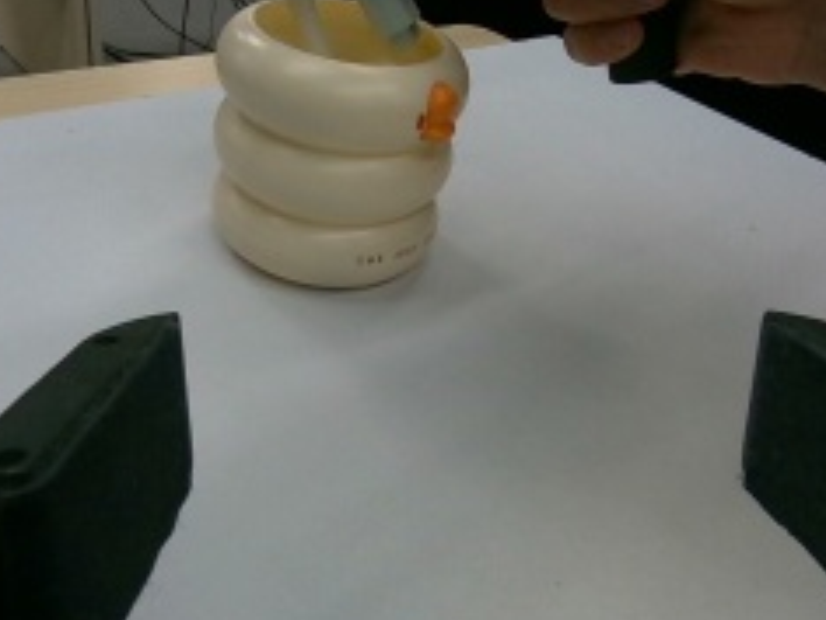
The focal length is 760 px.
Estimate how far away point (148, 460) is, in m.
0.082
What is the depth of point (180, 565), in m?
0.215
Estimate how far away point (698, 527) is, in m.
0.261
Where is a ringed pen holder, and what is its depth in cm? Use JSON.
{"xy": [341, 110], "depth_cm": 27.4}
